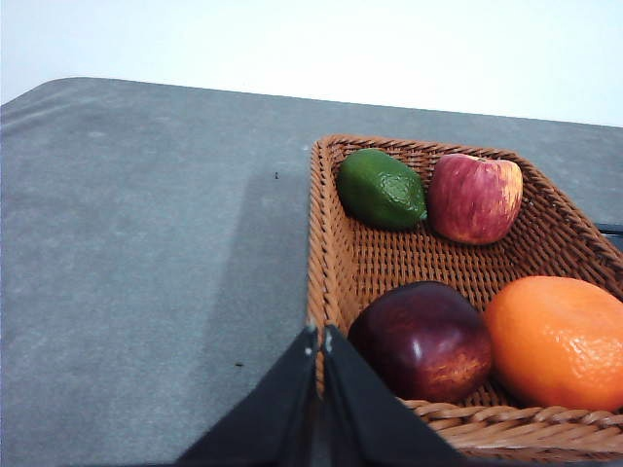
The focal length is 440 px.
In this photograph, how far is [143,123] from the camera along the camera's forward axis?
0.552 metres

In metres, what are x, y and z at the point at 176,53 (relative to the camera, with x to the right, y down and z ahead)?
(-0.220, -0.267, 0.664)

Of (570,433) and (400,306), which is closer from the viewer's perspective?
(570,433)

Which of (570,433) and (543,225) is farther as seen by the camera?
(543,225)

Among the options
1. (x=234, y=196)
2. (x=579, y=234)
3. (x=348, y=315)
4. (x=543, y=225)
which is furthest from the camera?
(x=234, y=196)

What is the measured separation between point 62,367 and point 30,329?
4.0 cm

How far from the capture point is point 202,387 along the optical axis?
24.3cm

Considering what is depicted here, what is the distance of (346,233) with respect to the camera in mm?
347

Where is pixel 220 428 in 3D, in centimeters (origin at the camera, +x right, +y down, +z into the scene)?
(-1.8, 3.4, 7.7)

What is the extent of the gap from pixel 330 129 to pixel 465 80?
251 mm

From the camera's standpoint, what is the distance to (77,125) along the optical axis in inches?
20.74

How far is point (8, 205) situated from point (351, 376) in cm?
38.7

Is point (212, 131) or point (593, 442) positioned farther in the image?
point (212, 131)

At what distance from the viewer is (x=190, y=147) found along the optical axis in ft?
1.663

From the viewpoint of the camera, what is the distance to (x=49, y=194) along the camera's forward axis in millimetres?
391

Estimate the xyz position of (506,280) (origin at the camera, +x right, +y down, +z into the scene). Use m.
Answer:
(0.137, 0.036, 0.332)

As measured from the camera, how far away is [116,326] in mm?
273

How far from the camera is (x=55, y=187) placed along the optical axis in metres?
0.402

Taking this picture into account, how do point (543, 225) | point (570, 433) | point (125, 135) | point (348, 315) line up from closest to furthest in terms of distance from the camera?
point (570, 433)
point (348, 315)
point (543, 225)
point (125, 135)

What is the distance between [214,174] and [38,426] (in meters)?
0.287

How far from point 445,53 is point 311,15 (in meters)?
0.207

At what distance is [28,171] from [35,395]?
27.2 centimetres

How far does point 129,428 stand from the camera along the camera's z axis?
218 mm
